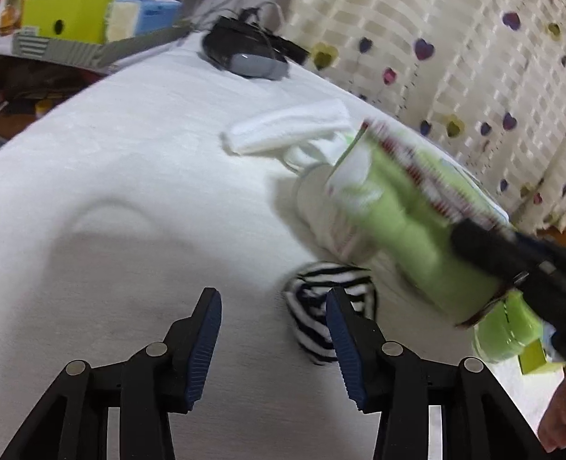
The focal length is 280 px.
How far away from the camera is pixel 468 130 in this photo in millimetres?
713

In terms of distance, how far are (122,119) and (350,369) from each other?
0.248m

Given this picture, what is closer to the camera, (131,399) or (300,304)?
(131,399)

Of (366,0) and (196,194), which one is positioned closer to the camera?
(196,194)

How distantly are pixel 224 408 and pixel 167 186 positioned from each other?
141 millimetres

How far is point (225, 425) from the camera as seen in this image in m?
0.102

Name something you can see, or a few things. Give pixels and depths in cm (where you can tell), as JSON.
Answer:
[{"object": "red-striped white roll", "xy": [319, 203], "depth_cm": 18.4}, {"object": "white rolled cloth", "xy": [287, 129], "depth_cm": 21.0}, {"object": "black-and-white striped sock", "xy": [319, 309]}]

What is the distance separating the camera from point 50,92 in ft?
1.812

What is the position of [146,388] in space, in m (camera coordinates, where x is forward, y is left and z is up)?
(0.059, 0.035, -0.041)

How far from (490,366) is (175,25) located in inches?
26.89

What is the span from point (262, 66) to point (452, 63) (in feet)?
1.826

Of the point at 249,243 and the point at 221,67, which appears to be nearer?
the point at 249,243

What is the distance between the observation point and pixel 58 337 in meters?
0.091

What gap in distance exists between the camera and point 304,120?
20.7 cm

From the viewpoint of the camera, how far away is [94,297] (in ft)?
0.371

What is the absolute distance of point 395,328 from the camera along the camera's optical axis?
0.588ft

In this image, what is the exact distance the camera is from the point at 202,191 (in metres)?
0.190

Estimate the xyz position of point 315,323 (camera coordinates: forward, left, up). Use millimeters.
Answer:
(142, -17, -49)
